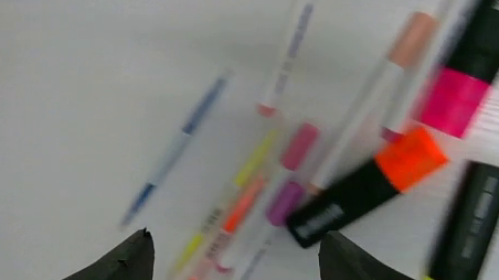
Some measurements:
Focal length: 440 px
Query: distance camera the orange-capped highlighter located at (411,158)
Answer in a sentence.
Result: The z-distance from the camera to the orange-capped highlighter located at (411,158) is 0.244 m.
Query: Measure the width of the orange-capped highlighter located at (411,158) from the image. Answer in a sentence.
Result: A grasp on the orange-capped highlighter located at (411,158) requires a jaw opening of about 0.025 m.
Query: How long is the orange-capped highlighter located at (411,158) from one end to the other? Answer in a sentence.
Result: The longest measurement of the orange-capped highlighter located at (411,158) is around 0.102 m.
